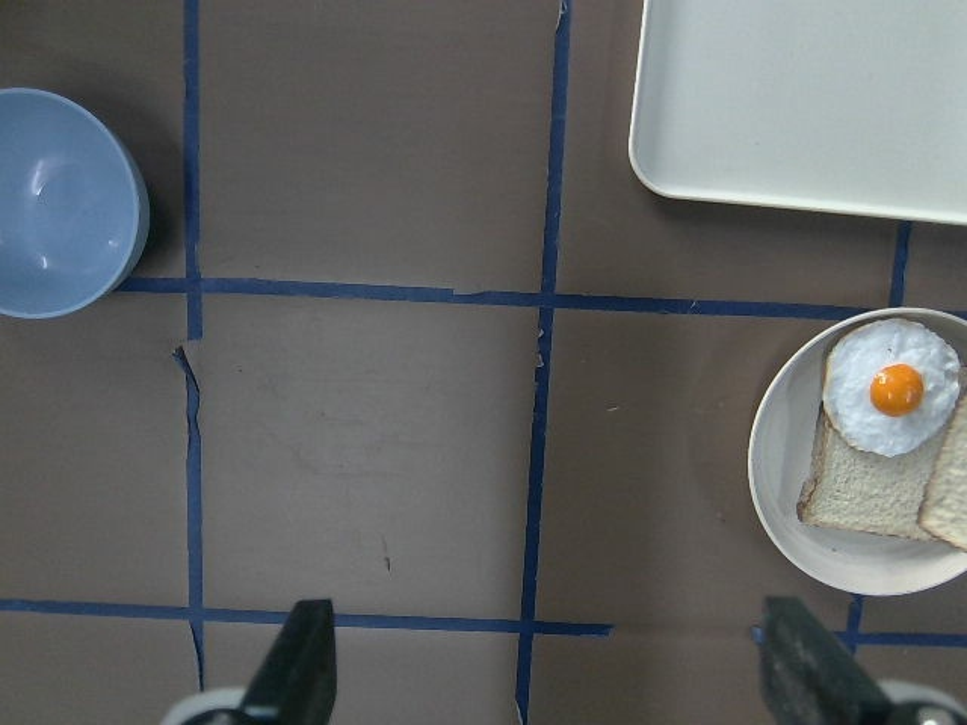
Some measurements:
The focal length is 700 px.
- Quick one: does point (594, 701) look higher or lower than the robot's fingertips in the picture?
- lower
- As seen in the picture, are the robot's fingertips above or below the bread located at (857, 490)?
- below
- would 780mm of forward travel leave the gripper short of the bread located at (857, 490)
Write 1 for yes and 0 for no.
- 0
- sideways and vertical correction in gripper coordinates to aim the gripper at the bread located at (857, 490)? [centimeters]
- 24.1cm right / 6.5cm down
